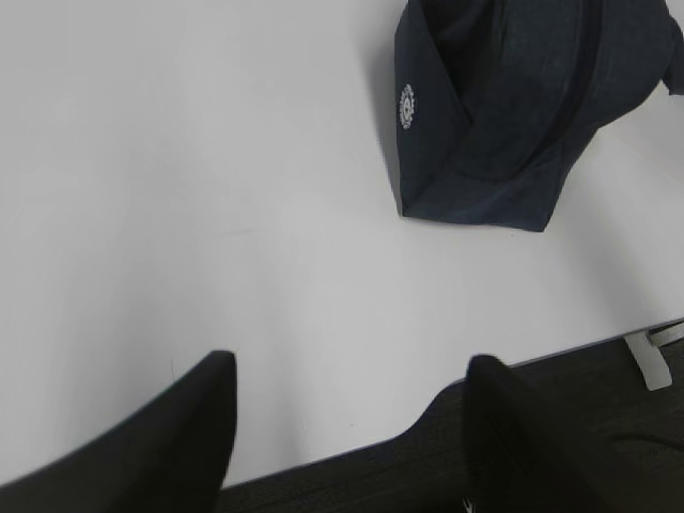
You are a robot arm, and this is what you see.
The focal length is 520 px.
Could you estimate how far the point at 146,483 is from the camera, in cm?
6.7
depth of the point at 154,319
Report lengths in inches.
15.8
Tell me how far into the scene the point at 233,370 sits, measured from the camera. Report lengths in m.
0.112
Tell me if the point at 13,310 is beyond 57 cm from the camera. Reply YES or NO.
NO
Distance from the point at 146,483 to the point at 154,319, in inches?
14.0
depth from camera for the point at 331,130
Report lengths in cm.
49.3
